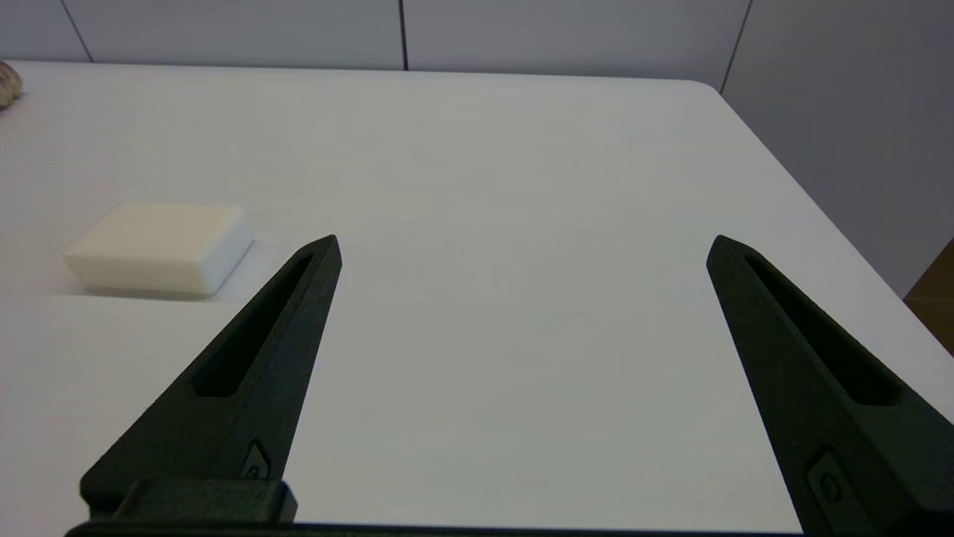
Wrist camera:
Query: the cream square block, width
[m]
Result: 0.066 m.
Query: depth from camera for the cream square block
[m]
Result: 0.313 m.
